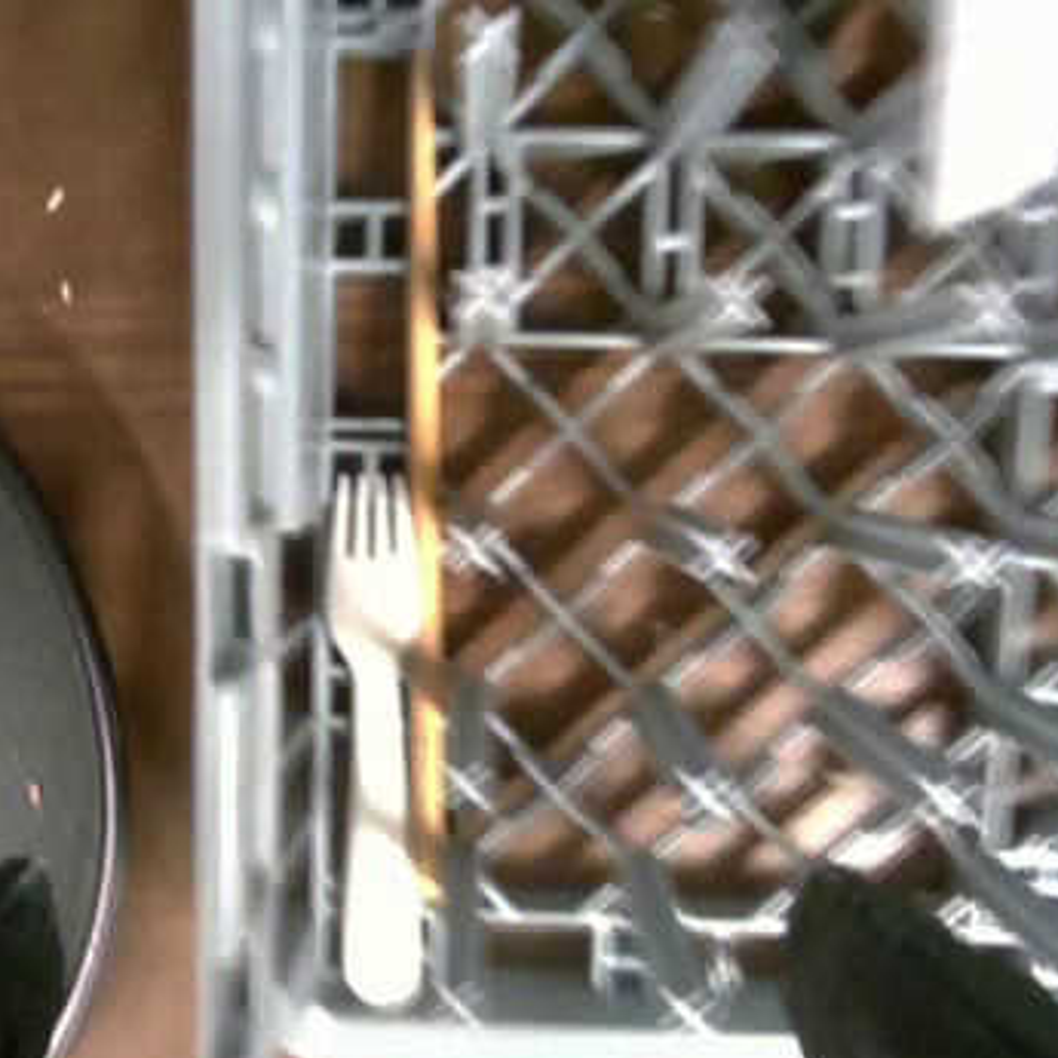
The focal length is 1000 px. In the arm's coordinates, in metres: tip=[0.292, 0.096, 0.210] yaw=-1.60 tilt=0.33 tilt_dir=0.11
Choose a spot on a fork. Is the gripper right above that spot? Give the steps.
Fork: at (369, 556)
Where the gripper would land: (463, 591)
Offset right in the picture ≈ -0.026 m
Offset up in the picture ≈ 0.013 m
Picture right, in the arm's axes = (cos(yaw), sin(yaw)) = (cos(-1.60), sin(-1.60)) = (-0.029, -1.000)
Picture up, in the arm's axes = (-sin(yaw), cos(yaw)) = (1.000, -0.029)
Move = offset right × picture right + offset up × picture up = -0.026 × (-0.029, -1.000) + 0.013 × (1.000, -0.029) = (0.014, 0.026) m
Goal = tip + move = (0.292, 0.096) + (0.014, 0.026) = (0.306, 0.122) m
Distance to move = √(0.014² + 0.026²) = 0.030 m
Lined up (within 0.02 m)? 0.030 ≥ 0.02, so no
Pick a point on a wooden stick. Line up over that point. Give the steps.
Wooden stick: at (424, 246)
Where the gripper would land: (463, 591)
Offset right in the picture ≈ -0.011 m
Offset up in the picture ≈ 0.101 m
Picture right, in the arm's axes = (cos(yaw), sin(yaw)) = (cos(-1.60), sin(-1.60)) = (-0.029, -1.000)
Picture up, in the arm's axes = (-sin(yaw), cos(yaw)) = (1.000, -0.029)
Move = offset right × picture right + offset up × picture up = -0.011 × (-0.029, -1.000) + 0.101 × (1.000, -0.029) = (0.101, 0.008) m
Goal = tip + move = (0.292, 0.096) + (0.101, 0.008) = (0.393, 0.104) m
Distance to move = √(0.101² + 0.008²) = 0.101 m
Already lined up (within 0.02 m)? 0.101 ≥ 0.02, so no
